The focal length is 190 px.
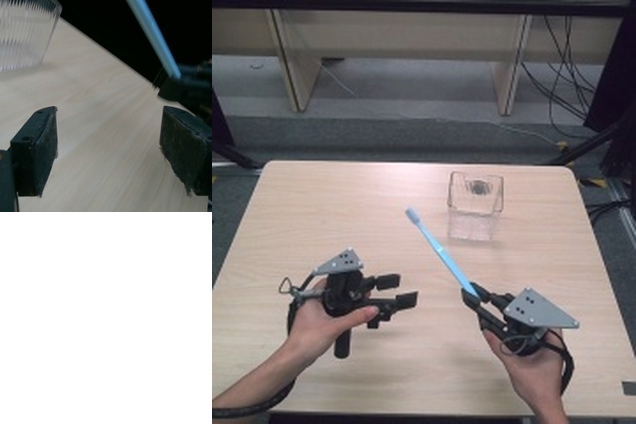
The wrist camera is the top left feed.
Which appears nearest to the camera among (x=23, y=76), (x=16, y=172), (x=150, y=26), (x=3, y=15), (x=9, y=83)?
(x=16, y=172)

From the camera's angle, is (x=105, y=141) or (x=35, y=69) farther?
(x=35, y=69)

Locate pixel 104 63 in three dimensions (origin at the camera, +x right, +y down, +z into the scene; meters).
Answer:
(-0.004, -0.102, 0.470)

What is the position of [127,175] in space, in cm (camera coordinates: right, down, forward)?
(2.8, 9.2, 25.5)

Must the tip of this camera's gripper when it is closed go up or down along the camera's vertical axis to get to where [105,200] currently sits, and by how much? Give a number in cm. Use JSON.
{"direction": "down", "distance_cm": 9.9}

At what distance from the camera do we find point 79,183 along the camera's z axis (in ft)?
0.70

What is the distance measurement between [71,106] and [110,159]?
0.338 feet

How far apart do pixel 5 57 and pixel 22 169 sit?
258mm

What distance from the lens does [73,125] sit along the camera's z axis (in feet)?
0.90

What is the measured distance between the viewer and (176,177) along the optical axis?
0.29m

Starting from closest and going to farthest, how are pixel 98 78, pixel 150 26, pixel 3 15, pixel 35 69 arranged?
pixel 150 26
pixel 3 15
pixel 35 69
pixel 98 78

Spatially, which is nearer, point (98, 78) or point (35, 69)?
point (35, 69)

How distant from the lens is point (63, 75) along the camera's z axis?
0.35 m

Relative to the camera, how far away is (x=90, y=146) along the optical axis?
0.26 m

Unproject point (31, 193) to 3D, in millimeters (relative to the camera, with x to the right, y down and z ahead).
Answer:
(-28, 33, 69)

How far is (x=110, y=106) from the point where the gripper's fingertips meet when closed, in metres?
0.24

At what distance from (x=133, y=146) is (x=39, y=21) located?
0.771 ft

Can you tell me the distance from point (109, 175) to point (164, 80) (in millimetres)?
136

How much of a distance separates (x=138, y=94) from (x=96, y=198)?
27.3 cm

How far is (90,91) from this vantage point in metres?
0.36

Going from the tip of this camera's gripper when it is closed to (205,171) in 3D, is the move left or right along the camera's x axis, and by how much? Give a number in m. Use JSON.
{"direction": "right", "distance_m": 0.032}

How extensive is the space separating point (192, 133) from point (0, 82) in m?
0.27

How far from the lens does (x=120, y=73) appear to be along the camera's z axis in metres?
0.48

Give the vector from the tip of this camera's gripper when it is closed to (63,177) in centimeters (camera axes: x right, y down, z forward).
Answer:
(-5.0, 7.2, 9.7)

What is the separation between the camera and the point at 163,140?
9.7cm

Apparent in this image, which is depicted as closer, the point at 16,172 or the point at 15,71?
the point at 16,172

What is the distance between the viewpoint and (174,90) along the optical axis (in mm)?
165
